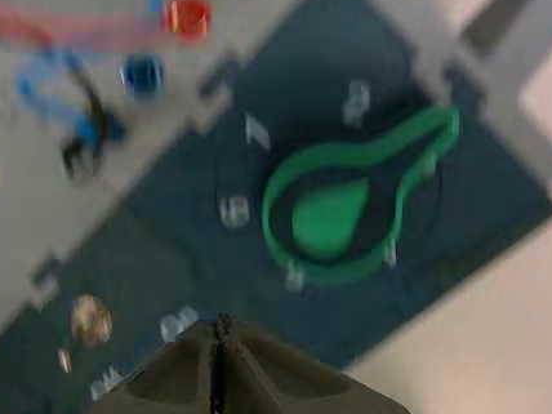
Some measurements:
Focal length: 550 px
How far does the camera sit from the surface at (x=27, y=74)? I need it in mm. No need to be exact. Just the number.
171
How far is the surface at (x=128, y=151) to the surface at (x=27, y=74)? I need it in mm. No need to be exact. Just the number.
41
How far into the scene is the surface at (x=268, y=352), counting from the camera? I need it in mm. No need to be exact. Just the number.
109
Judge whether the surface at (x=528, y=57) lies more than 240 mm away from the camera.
nope
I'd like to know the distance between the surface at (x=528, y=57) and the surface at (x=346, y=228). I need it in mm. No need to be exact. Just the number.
72
